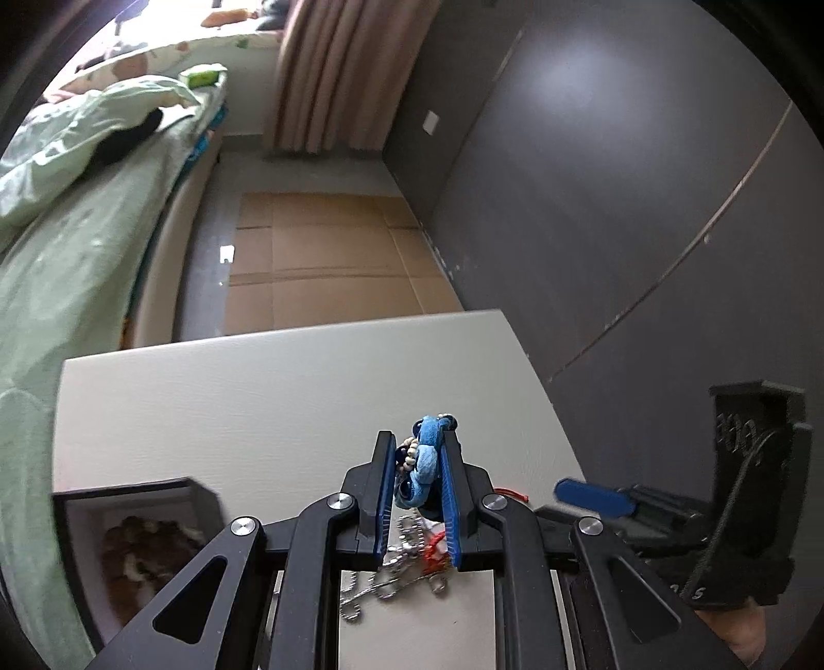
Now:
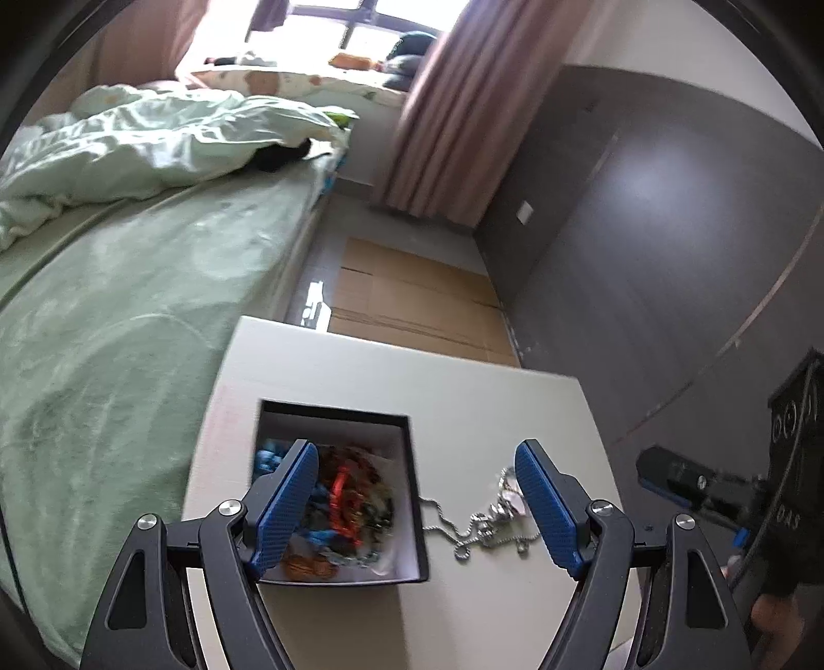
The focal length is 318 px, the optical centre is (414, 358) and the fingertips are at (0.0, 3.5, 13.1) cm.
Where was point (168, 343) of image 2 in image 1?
[18, 422]
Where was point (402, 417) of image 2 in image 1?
[184, 480]
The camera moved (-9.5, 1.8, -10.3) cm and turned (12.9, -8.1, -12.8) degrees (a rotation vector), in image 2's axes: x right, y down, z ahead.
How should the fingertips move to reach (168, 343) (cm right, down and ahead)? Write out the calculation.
Same point in image 1: (18, 422)
Lens distortion: too large to triangulate
Estimated depth ≈ 23.3 cm
Right of the camera ≈ -23.2 cm
Down from the camera ≈ -1.4 cm
Offset = (right, down, depth) - fingertips = (-23.2, -1.4, 23.3) - (0.0, 3.5, 13.1) = (-23.2, -4.9, 10.2) cm
Is that point where the fingertips would close? no
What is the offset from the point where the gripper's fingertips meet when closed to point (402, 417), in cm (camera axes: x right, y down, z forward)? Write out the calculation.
Same point in image 1: (184, 480)
Lens distortion: too large to triangulate
Estimated depth ≈ 21.4 cm
Right of the camera = (x - centre x) × depth / focal length = (402 - 414) × 21.4 / 318 = -0.8 cm
Down from the camera = (y - centre y) × depth / focal length = (417 - 358) × 21.4 / 318 = 4.0 cm
Offset = (right, down, depth) - fingertips = (-0.8, 4.0, 21.4) - (0.0, 3.5, 13.1) = (-0.8, 0.5, 8.3) cm
Is that point where the fingertips would close? no
